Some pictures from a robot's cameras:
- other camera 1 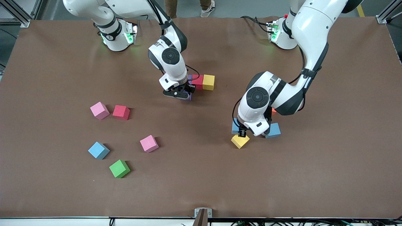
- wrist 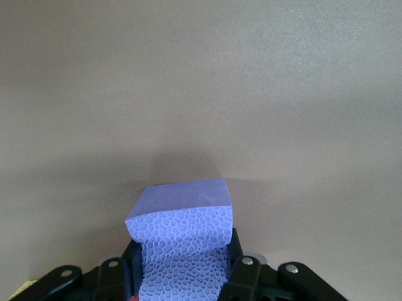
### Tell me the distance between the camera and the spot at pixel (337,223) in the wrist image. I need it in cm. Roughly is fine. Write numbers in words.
Nineteen centimetres.

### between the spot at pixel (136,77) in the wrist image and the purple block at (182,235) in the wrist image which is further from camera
The spot at pixel (136,77) in the wrist image.

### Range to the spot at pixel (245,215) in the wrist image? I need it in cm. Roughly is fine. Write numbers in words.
Nineteen centimetres.

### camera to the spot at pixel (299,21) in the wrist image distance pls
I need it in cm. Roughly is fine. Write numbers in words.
Seventeen centimetres.

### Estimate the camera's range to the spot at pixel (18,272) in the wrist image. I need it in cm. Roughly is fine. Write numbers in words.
Twenty-one centimetres.

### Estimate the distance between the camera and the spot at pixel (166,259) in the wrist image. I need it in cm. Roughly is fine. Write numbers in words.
Thirteen centimetres.

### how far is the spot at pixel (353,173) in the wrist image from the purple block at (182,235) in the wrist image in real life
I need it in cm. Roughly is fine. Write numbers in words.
Fourteen centimetres.

